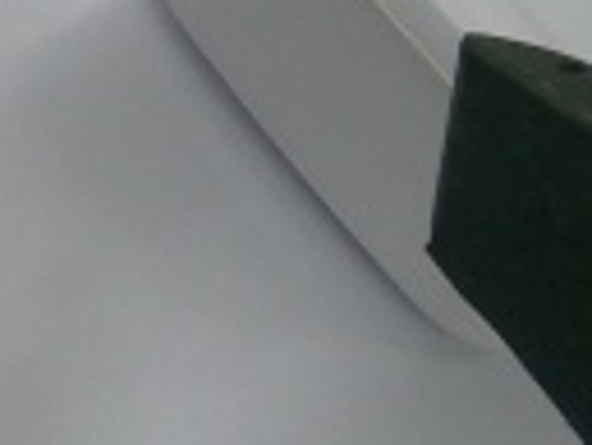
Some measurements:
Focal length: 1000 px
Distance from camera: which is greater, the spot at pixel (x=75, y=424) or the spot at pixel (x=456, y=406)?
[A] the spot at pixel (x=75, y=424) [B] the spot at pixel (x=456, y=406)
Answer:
[B]
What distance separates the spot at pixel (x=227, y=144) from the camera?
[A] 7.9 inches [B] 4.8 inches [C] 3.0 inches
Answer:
[A]
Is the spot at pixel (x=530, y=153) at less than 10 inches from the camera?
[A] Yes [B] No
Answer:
[A]
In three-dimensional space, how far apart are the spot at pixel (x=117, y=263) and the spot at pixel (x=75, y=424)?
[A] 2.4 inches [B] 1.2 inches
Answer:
[B]
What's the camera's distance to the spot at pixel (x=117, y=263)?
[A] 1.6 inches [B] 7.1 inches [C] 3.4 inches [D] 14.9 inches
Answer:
[B]
